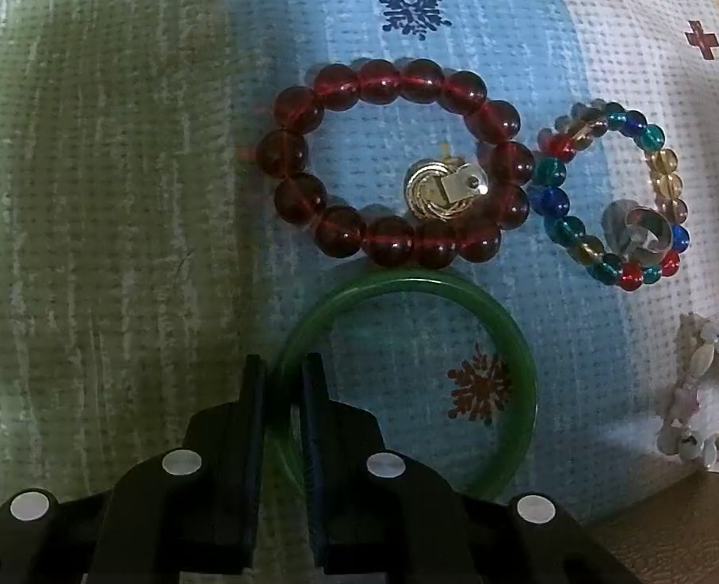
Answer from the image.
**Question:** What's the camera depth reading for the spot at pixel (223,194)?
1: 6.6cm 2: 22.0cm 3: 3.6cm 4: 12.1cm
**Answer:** 4: 12.1cm

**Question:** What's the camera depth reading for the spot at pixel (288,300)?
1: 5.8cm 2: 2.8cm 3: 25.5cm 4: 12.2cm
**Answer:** 4: 12.2cm

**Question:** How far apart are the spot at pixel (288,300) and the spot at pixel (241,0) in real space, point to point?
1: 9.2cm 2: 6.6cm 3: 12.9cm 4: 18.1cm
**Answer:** 1: 9.2cm

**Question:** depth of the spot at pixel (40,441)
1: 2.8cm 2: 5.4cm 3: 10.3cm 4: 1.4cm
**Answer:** 3: 10.3cm

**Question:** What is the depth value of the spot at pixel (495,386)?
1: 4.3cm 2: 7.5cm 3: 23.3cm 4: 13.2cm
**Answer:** 4: 13.2cm

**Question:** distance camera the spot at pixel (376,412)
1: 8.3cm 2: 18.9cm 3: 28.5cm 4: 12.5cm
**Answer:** 4: 12.5cm

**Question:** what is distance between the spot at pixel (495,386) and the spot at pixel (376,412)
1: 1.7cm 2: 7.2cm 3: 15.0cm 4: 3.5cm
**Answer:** 4: 3.5cm

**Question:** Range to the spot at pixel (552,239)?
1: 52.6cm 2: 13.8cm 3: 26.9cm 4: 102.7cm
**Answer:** 2: 13.8cm

